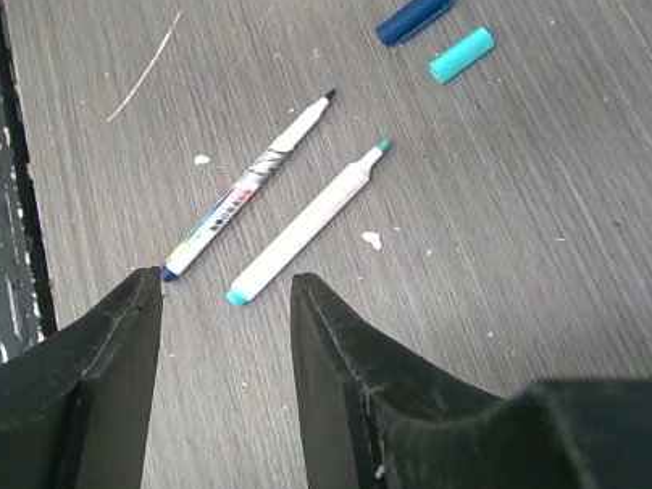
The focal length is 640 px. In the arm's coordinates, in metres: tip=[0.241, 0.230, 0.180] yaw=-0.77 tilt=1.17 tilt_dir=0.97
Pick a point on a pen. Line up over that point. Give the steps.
Pen: pixel (286, 141)
Spot straight below the gripper: (359, 333)
Offset right in the picture ≈ -0.031 m
Offset up in the picture ≈ 0.098 m
Picture right, in the arm's axes = (cos(yaw), sin(yaw)) = (cos(-0.77), sin(-0.77)) = (0.718, -0.696)
Picture up, in the arm's axes = (-sin(yaw), cos(yaw)) = (0.696, 0.718)
Move = offset right × picture right + offset up × picture up = -0.031 × (0.718, -0.696) + 0.098 × (0.696, 0.718) = (0.046, 0.092) m
Goal = tip + move = (0.241, 0.230) + (0.046, 0.092) = (0.287, 0.322) m
Distance to move = √(0.046² + 0.092²) = 0.103 m
Lined up before moving (within 0.02 m)? 0.103 ≥ 0.02, so no
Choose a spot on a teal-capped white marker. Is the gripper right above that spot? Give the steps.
Teal-capped white marker: pixel (318, 213)
Spot straight below the gripper: (359, 333)
Offset right in the picture ≈ -0.016 m
Offset up in the picture ≈ 0.058 m
Picture right, in the arm's axes = (cos(yaw), sin(yaw)) = (cos(-0.77), sin(-0.77)) = (0.718, -0.696)
Picture up, in the arm's axes = (-sin(yaw), cos(yaw)) = (0.696, 0.718)
Move = offset right × picture right + offset up × picture up = -0.016 × (0.718, -0.696) + 0.058 × (0.696, 0.718) = (0.029, 0.053) m
Goal = tip + move = (0.241, 0.230) + (0.029, 0.053) = (0.270, 0.283) m
Distance to move = √(0.029² + 0.053²) = 0.060 m
Lined up (within 0.02 m)? 0.060 ≥ 0.02, so no
